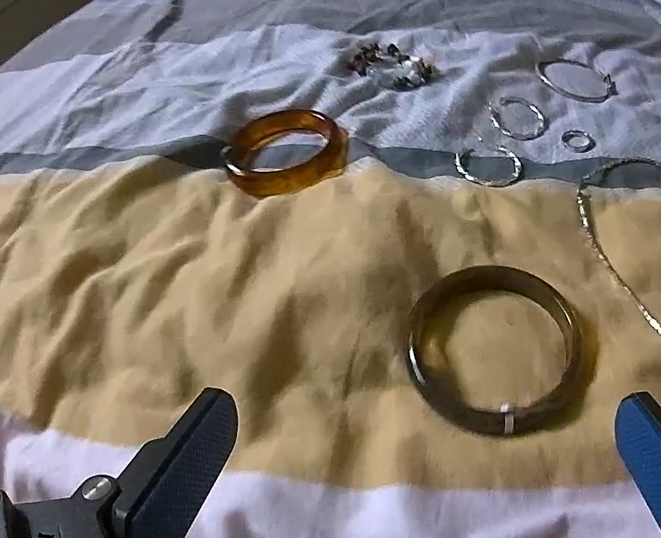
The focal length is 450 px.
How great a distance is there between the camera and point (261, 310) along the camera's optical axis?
202 millimetres

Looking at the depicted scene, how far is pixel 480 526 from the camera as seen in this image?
0.437 ft

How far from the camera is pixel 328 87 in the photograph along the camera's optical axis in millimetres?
311

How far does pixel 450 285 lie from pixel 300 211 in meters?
0.092

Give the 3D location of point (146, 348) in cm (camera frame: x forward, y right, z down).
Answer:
(20.7, -9.2, 3.8)

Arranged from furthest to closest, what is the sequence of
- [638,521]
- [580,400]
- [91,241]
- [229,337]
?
[91,241] → [229,337] → [580,400] → [638,521]

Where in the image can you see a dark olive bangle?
(503, 350)

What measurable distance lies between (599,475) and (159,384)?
189mm

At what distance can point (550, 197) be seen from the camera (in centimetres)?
22.6

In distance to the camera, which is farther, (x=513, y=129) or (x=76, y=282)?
(x=513, y=129)

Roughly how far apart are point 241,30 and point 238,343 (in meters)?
0.348

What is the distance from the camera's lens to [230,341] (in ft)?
0.647

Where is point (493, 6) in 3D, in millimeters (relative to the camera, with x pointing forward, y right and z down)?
(400, 161, -283)

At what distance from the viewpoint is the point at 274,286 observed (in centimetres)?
21.0

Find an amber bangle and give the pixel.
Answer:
(285, 151)

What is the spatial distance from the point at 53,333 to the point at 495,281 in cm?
23.6

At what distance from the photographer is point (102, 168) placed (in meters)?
0.289

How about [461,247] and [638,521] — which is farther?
[461,247]

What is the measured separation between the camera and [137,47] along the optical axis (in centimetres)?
41.2

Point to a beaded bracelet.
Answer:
(394, 64)
